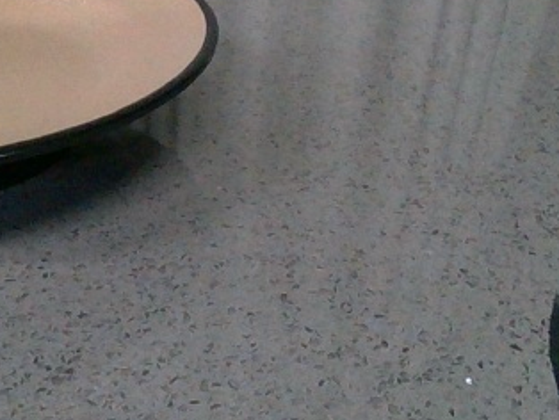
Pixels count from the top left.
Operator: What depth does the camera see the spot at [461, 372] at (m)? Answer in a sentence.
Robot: The range from the camera to the spot at [461, 372] is 0.204 m.
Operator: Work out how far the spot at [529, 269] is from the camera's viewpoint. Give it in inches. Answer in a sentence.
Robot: In this image, the depth of the spot at [529, 269] is roughly 9.6 in.
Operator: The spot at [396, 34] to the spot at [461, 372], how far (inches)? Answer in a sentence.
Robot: Going straight from the spot at [396, 34] to the spot at [461, 372] covers 10.4 in.
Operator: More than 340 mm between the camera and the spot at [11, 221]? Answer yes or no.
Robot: no
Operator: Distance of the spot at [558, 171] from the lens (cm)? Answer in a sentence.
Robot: The distance between the lens and the spot at [558, 171] is 30.1 cm.
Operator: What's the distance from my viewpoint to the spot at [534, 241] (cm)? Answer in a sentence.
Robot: The estimated depth of the spot at [534, 241] from the camera is 25.9 cm.
